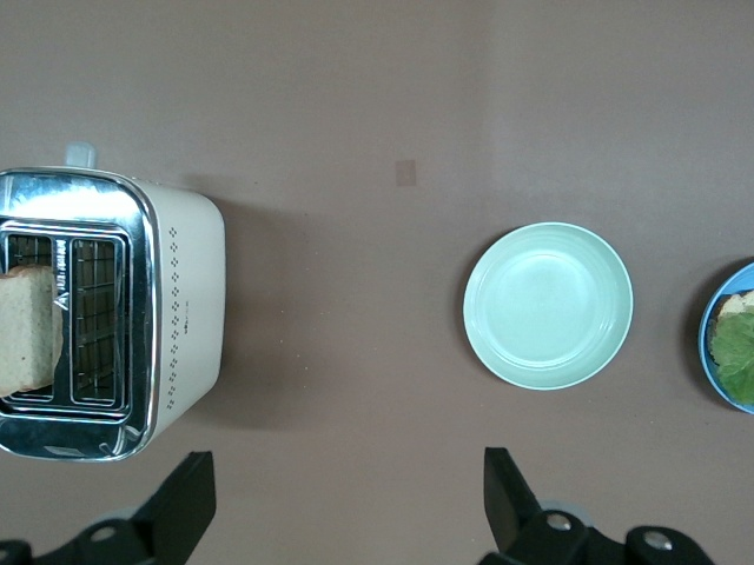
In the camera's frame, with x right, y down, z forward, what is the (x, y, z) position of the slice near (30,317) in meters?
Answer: [-0.286, 0.024, 0.369]
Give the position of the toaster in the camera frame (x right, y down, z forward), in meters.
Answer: [-0.200, -0.032, 0.366]
